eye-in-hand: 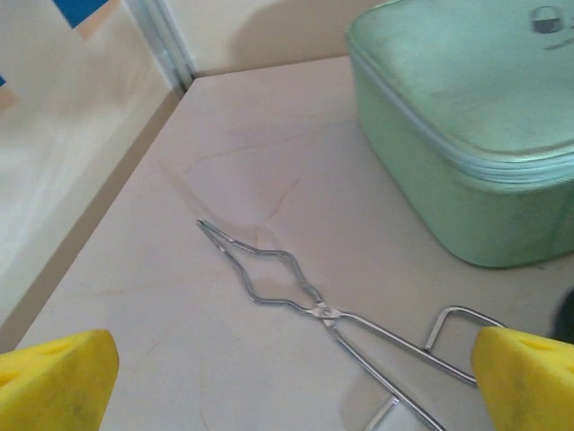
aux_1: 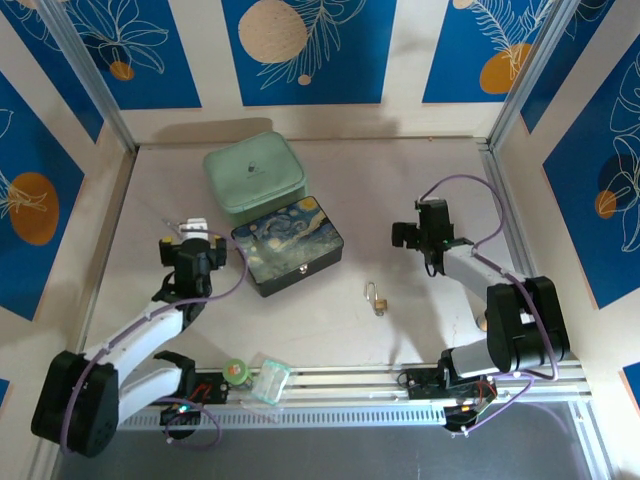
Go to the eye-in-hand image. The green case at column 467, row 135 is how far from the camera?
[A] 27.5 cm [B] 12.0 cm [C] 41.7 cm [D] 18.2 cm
D
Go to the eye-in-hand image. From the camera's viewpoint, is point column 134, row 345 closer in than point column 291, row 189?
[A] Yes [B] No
A
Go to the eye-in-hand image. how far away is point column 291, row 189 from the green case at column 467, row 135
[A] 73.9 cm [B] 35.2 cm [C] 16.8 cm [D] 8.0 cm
C
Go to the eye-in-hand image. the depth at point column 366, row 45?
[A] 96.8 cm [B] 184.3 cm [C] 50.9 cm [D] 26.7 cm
D
